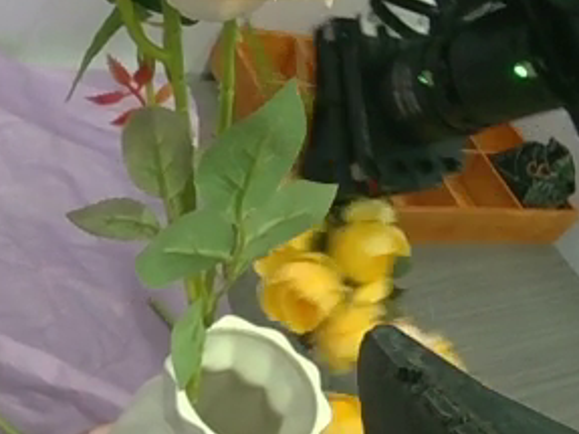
Operator: What's the camera depth reading for the surface at (370, 430)?
a) 219 mm b) 139 mm
Robot: b)
Operator: What's the camera depth reading for the surface at (535, 21)?
a) 401 mm b) 232 mm
Robot: a)
Operator: What's the camera depth reading for the surface at (120, 223)?
a) 162 mm b) 94 mm c) 476 mm d) 278 mm
Robot: d)
Operator: What's the camera depth reading for the surface at (525, 130)?
a) 2013 mm b) 3886 mm c) 1042 mm d) 540 mm
Robot: c)
Operator: What's the camera depth reading for the surface at (465, 223)?
a) 1461 mm b) 891 mm
Robot: b)
Operator: What's the camera depth reading for the surface at (418, 428)?
a) 111 mm b) 182 mm
Robot: a)
Operator: Please report the distance between the lens and the surface at (337, 289).
a) 942 mm b) 497 mm
Robot: b)
